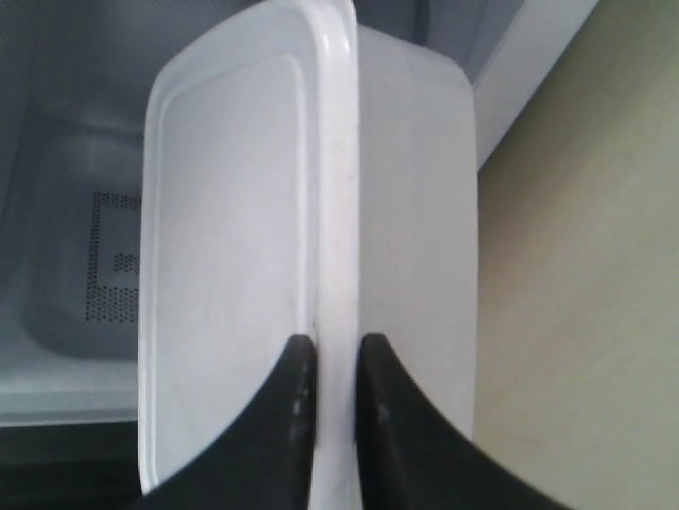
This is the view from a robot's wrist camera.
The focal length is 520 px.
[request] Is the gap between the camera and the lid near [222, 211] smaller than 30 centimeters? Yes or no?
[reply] Yes.
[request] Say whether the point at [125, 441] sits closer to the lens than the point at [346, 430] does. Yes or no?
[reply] No.
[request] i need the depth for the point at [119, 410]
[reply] ~29.7 centimeters.
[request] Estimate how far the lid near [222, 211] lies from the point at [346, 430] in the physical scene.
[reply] ~8.4 centimeters.
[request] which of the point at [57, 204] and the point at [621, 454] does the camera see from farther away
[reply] The point at [57, 204].
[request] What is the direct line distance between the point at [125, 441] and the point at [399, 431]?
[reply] ~25.9 centimeters.
